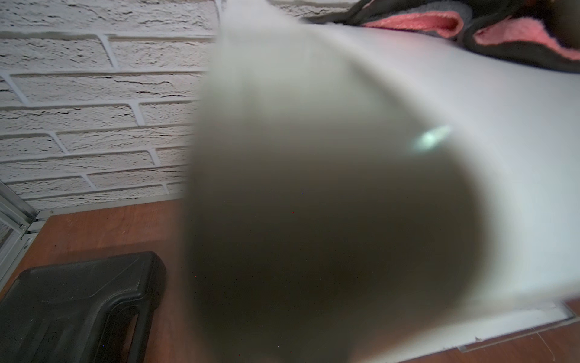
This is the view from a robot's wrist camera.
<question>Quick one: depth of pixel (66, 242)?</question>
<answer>The estimated depth of pixel (66, 242) from the camera is 0.400 m.</answer>
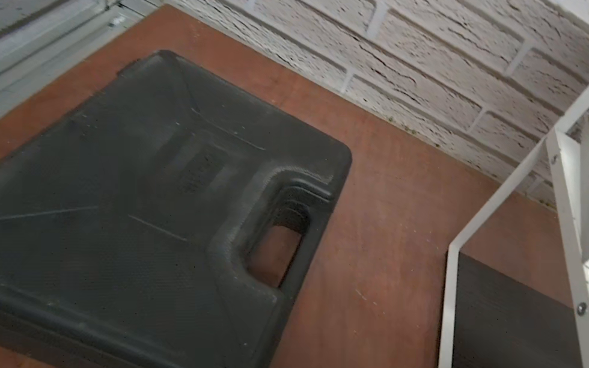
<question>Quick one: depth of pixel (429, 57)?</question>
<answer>The estimated depth of pixel (429, 57) from the camera is 0.501 m.</answer>
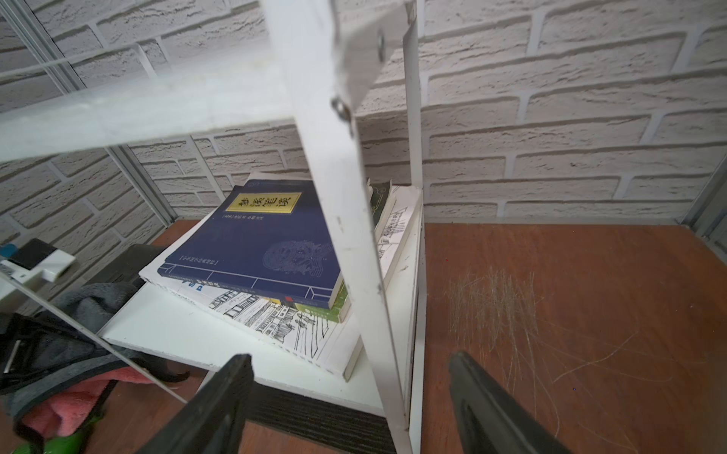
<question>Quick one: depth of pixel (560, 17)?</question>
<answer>The estimated depth of pixel (560, 17) from the camera is 0.328 m.</answer>
